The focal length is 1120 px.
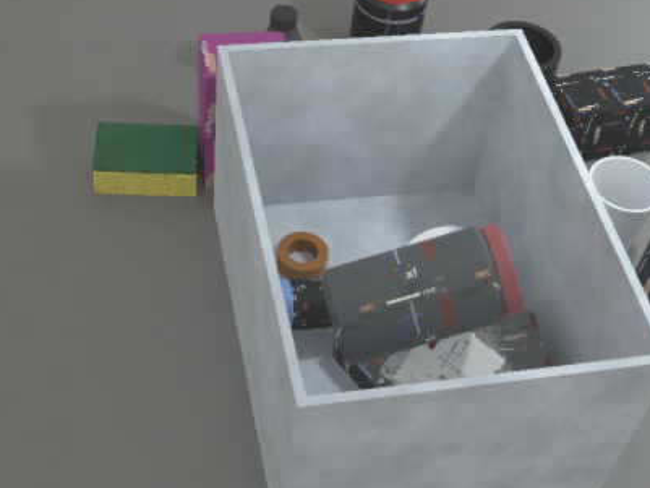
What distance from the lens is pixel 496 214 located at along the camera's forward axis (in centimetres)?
120.2

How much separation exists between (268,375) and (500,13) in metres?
0.745

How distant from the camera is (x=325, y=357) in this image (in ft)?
3.612

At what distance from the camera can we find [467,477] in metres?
0.947

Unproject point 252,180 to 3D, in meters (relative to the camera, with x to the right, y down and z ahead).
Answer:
(-0.061, -0.053, 0.947)

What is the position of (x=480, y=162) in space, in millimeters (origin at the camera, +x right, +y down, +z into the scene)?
(171, -89, 1238)

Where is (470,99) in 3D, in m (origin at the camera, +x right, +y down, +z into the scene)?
(0.150, -0.148, 1.165)

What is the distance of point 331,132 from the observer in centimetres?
116.0

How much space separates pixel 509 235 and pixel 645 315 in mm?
292

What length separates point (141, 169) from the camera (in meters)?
1.191

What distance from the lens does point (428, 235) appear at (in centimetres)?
113.5

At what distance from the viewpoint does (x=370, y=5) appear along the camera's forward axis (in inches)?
52.16

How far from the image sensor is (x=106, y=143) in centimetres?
121.1

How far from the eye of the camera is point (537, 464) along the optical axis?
955 mm
